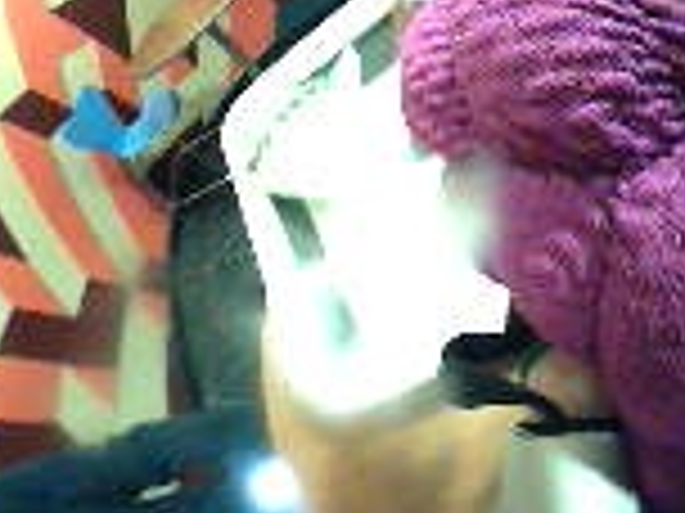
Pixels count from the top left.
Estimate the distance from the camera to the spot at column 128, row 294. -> 1.7 metres.
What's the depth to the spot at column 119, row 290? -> 1.7 metres.
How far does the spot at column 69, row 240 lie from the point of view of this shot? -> 1.5 metres.
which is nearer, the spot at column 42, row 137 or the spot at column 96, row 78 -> The spot at column 42, row 137.
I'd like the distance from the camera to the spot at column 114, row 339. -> 1.5 metres.
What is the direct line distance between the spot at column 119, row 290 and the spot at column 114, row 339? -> 0.3 metres.
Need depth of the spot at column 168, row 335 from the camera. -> 1.9 metres.
